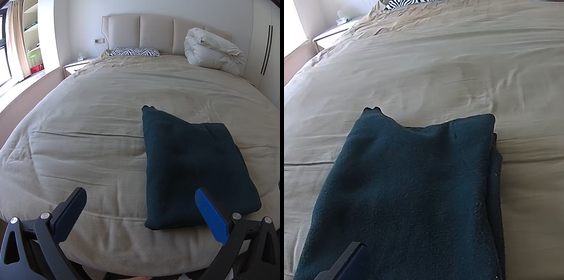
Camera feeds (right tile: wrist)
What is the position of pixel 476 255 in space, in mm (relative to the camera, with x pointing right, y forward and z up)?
(44, 199, -101)

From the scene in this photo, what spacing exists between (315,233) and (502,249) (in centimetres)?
21.2

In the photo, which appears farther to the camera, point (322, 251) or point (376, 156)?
point (376, 156)

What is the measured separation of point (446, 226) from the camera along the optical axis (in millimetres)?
234

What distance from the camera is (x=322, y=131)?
0.505 m

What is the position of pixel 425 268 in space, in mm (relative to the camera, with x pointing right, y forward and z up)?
(-3, 209, -117)

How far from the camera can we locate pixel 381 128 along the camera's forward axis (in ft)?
1.248

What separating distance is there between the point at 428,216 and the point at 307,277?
0.514 feet

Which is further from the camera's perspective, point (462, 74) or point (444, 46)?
point (444, 46)

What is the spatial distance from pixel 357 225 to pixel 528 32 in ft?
2.389

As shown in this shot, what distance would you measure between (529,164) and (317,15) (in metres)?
2.340

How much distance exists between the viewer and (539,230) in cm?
24.1

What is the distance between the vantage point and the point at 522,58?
0.557 metres

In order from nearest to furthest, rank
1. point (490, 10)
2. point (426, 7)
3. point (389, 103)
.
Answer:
point (389, 103) → point (490, 10) → point (426, 7)

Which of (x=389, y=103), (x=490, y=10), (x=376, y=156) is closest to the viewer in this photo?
(x=376, y=156)

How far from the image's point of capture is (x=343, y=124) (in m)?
0.502

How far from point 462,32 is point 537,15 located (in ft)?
1.179

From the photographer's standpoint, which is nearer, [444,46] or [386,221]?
[386,221]

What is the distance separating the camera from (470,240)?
0.695ft

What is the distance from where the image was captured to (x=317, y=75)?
0.808 m

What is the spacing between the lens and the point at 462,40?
72.2 centimetres

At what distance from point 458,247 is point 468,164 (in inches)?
4.01

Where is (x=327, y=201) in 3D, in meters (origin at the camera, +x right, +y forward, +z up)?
(-0.123, 0.290, -0.072)
